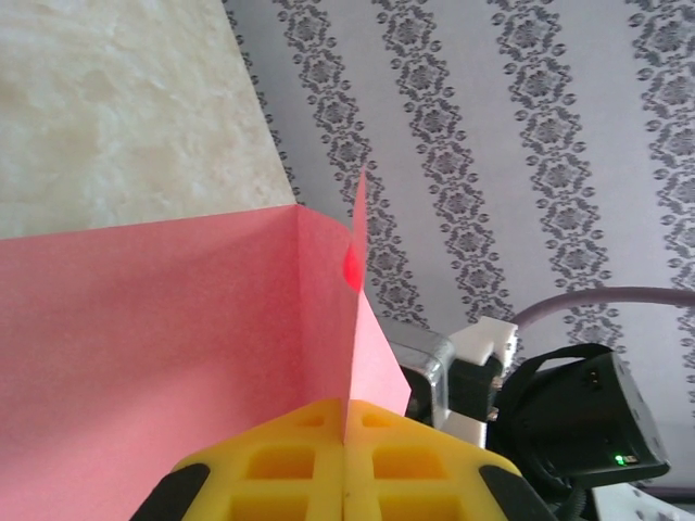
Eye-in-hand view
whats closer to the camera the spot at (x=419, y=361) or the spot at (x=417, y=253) the spot at (x=419, y=361)
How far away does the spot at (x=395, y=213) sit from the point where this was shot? 0.635 metres
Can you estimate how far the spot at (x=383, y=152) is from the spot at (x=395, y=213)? 0.090 metres
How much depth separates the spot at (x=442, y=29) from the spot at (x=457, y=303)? 0.117 metres
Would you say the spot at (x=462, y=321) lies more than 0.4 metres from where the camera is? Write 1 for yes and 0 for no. 1
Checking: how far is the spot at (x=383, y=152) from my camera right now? 0.611 metres
